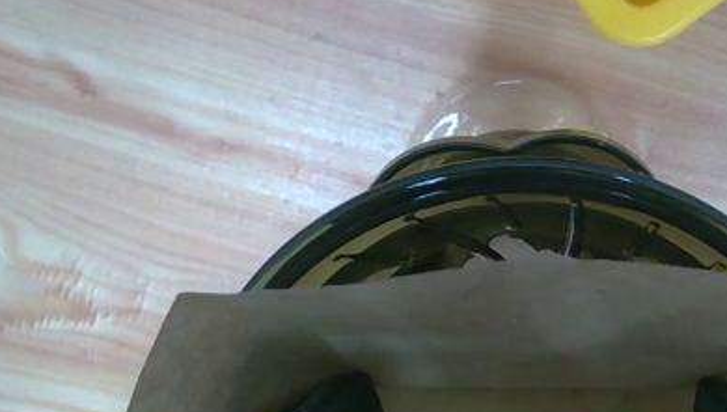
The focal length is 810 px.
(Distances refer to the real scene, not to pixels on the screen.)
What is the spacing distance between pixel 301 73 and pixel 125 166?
8.0 centimetres

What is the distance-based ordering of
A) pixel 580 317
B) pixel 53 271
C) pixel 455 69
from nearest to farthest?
pixel 580 317, pixel 455 69, pixel 53 271

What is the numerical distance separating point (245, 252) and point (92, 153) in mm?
69

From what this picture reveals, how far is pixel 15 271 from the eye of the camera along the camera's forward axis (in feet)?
1.20

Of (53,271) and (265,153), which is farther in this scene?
(53,271)

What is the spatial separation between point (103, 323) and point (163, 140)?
8.5 centimetres

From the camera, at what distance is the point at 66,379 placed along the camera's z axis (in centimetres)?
37.5

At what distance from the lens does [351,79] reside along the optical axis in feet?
1.06

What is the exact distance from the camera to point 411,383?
5.33 inches

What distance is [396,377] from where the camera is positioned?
0.13 metres

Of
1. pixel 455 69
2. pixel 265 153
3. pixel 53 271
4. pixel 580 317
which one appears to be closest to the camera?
pixel 580 317

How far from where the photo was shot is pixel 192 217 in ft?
1.14

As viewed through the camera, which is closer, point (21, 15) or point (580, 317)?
point (580, 317)

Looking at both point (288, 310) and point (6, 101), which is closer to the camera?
point (288, 310)

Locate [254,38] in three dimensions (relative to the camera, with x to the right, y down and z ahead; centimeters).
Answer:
(-3.8, -6.2, 32.4)

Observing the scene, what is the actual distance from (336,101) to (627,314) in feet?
0.74

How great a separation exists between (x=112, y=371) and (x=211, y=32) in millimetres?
152

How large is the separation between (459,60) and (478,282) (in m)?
0.21

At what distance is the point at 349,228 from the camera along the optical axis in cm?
12.3

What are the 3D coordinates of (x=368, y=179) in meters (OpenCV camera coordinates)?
(0.003, -0.010, 0.330)

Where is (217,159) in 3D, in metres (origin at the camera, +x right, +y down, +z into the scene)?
(-0.055, -0.017, 0.339)

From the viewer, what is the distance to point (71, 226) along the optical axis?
35.6 centimetres

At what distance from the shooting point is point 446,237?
0.13 meters
